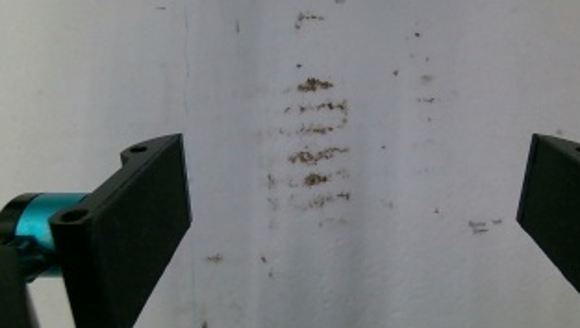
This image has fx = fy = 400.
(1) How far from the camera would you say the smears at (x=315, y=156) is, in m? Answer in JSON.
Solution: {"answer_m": 0.194}
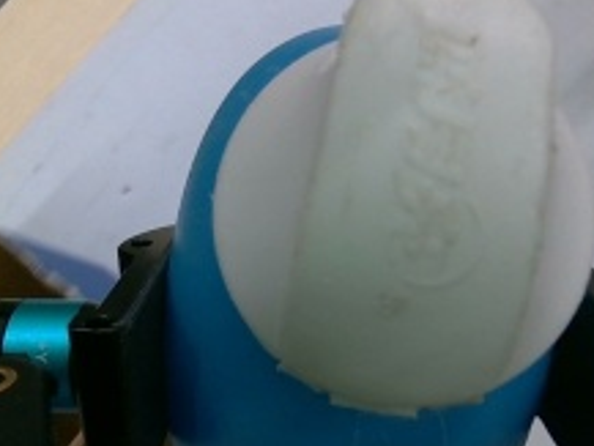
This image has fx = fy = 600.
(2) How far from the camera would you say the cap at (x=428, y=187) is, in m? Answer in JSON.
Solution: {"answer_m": 0.059}
